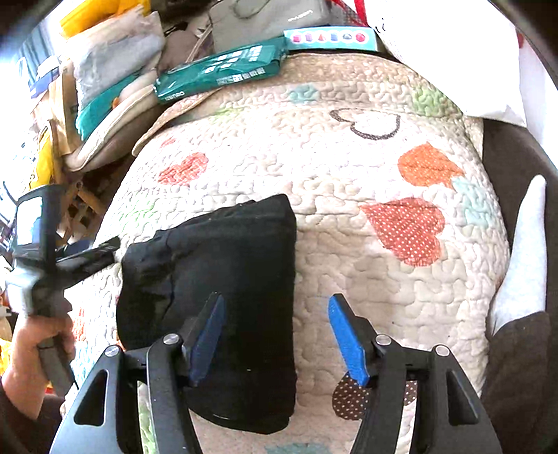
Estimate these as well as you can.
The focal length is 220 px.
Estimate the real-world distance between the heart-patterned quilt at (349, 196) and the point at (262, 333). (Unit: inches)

My estimate is 6.8 inches.

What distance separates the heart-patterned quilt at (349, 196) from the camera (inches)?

Estimated at 9.0 inches.

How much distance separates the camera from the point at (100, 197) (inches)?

The point at (100, 197) sits about 32.6 inches away.

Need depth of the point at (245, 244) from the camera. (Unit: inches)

Around 6.7 inches.

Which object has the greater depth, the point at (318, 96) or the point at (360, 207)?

The farther one is the point at (318, 96).

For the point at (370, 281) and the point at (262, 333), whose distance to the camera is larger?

Farther: the point at (370, 281)

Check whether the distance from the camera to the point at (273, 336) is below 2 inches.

nope

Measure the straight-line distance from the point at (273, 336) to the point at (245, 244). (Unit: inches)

Best guess: 2.9 inches.

